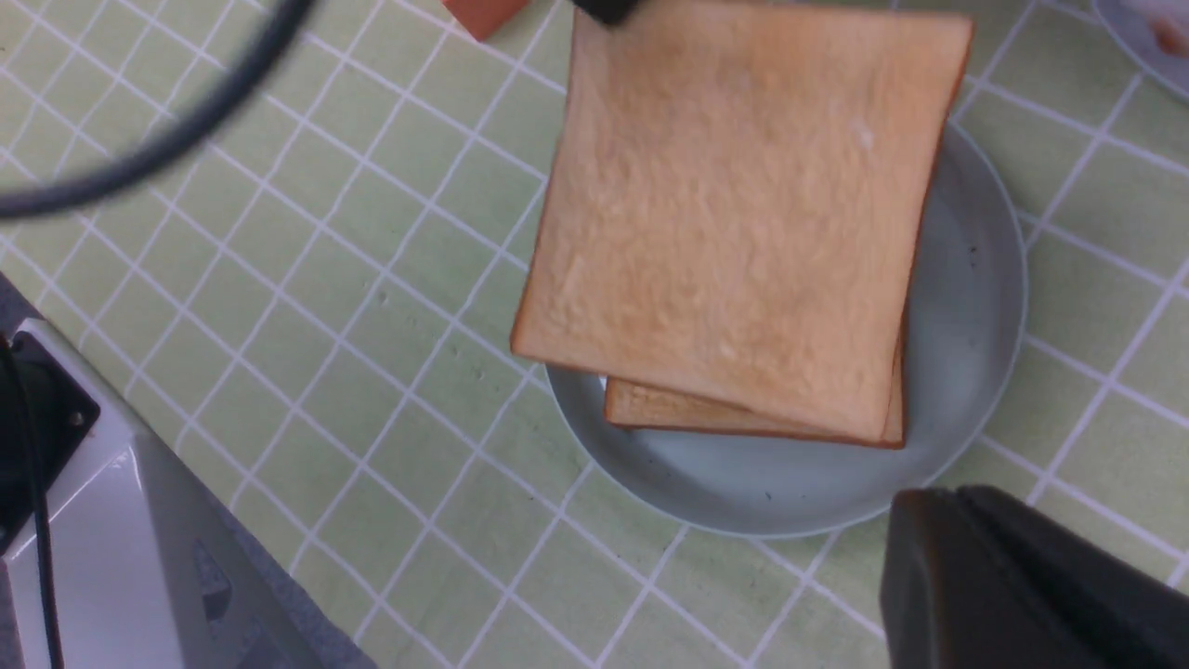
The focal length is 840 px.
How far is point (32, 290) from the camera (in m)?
0.49
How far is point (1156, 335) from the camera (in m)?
0.29
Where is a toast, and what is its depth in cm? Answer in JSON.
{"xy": [716, 289], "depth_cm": 26.0}
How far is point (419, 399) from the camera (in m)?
0.39
